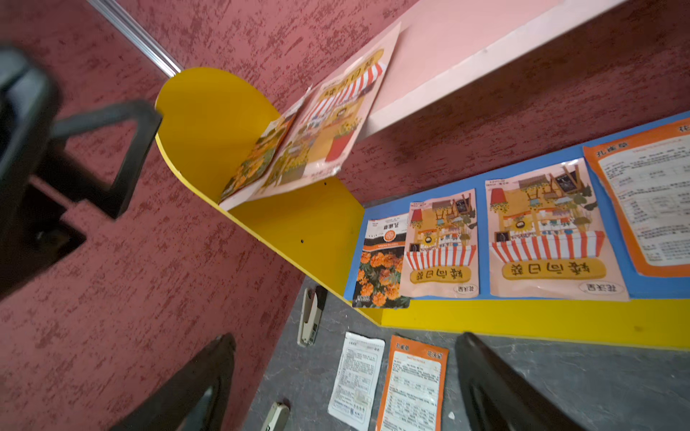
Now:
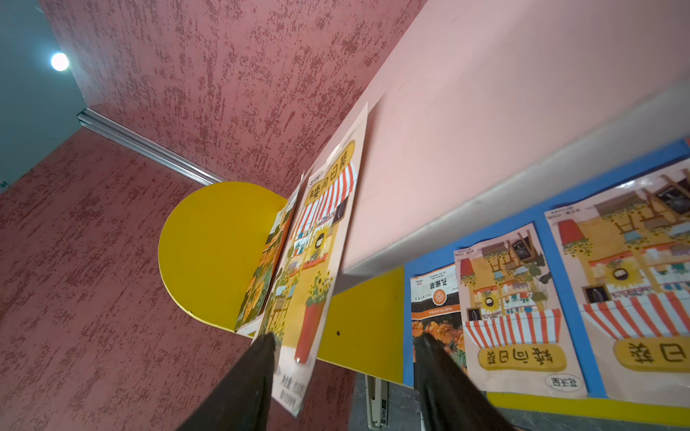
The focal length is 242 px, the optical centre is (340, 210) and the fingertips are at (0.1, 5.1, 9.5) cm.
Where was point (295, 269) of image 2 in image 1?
[312, 134]
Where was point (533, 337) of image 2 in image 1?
[453, 262]
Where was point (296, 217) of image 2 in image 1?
[304, 113]
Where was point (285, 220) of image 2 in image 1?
[286, 121]
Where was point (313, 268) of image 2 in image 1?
[336, 124]
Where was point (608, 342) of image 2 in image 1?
[500, 264]
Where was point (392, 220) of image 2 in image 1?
[417, 80]
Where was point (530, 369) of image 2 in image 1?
[446, 281]
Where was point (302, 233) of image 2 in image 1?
[317, 116]
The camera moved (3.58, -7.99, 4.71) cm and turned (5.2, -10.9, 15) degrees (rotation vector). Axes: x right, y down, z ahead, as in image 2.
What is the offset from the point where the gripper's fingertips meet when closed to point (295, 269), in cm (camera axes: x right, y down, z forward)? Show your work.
Same point in image 1: (312, 134)
Lens distortion: small, but non-square pixels can throw off triangulation
Depth ≈ 17.4 cm
Right of the camera ≈ -3.2 cm
Down from the camera ≈ 3.9 cm
Offset = (right, down, depth) − fingertips = (-3.2, 3.9, 17.4) − (0.1, 5.1, 9.5) = (-3.3, -1.2, 7.9) cm
Between the fingers? no
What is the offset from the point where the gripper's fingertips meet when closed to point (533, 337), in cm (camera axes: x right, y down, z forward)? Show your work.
Same point in image 1: (453, 262)
Lens distortion: small
With the camera's turn undone = (453, 262) rotated by (-5.2, 10.9, -15) degrees = (533, 251)
Shift in y = 251 − 337 = -86 px
Pixels from centre = 251 − 210 = 41 px
Depth = (focal length × move down − pixels from centre × move ahead) ÷ shift = (242 × (-7.99) − 41 × 4.71) ÷ (-86) = (-1933.58 − 193.11) ÷ (-86) = -2126.69 ÷ (-86) = 24.7 cm
Right of the camera ≈ 19.7 cm
Down from the camera ≈ 12.1 cm
Offset = (right, down, depth) − fingertips = (19.7, 12.1, 24.7) − (0.1, 5.1, 9.5) = (19.6, 7.0, 15.2) cm
Between the fingers? no
